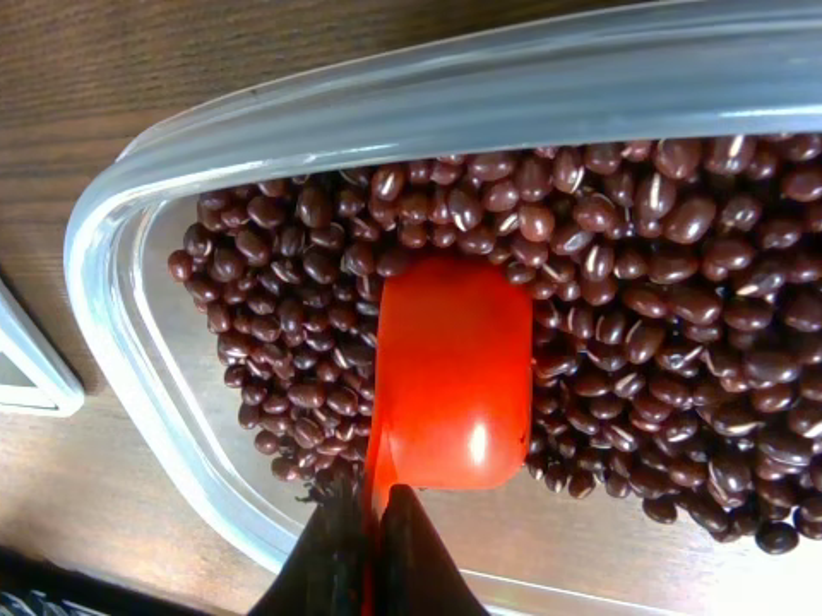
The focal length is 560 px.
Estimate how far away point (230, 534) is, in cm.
13.9
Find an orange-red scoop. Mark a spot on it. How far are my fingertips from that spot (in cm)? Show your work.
Where the fingertips would meet: pixel (379, 511), depth ≈ 9.5 cm
Orange-red scoop: pixel (451, 390), depth ≈ 10.0 cm
Ahead = object depth − fingertip depth = 10.0 − 9.5 = 0.5 cm
Right of the fingertips ≈ 1.3 cm
Down from the fingertips ≈ -2.0 cm
Distance = √(ahead² + right² + down²) = √(0.5² + 1.3² + (-2.0)²) = 2.4 cm
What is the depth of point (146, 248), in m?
0.106
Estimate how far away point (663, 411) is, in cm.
10.5
